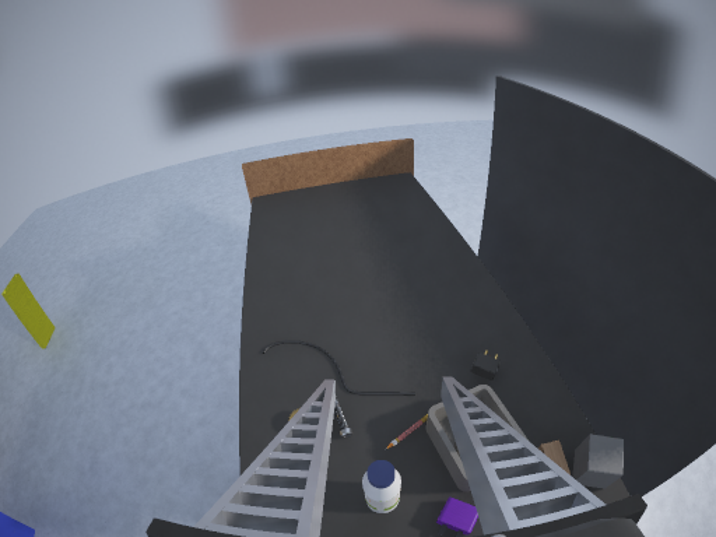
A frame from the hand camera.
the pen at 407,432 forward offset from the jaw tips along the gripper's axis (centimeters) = 28.3
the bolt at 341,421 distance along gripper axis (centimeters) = 29.9
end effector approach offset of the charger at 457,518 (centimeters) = 15.3
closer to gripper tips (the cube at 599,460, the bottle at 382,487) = bottle
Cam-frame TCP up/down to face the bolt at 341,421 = down
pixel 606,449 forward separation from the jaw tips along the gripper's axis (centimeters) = 17.0
